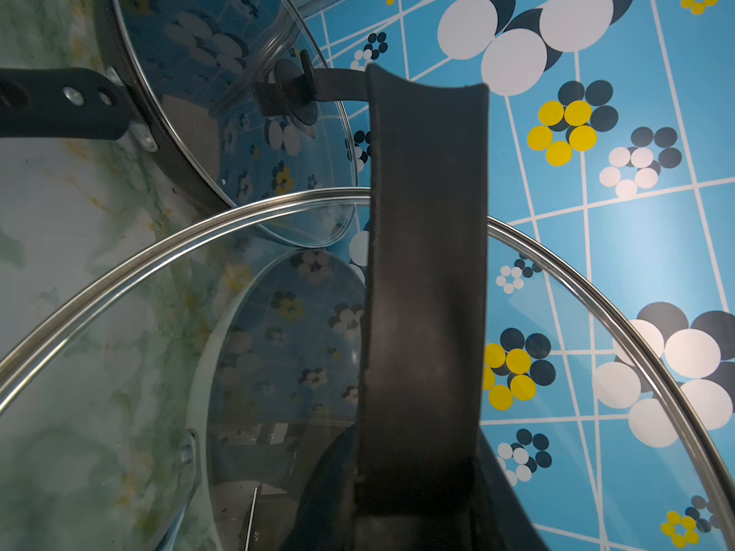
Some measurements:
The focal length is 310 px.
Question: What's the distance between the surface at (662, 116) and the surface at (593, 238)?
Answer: 6.6 in

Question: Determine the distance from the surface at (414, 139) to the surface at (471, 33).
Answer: 20.1 in

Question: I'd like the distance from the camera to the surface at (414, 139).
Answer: 3.4 in

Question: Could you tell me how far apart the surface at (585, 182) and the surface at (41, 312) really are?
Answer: 22.1 in

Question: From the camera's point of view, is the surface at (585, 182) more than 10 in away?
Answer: yes

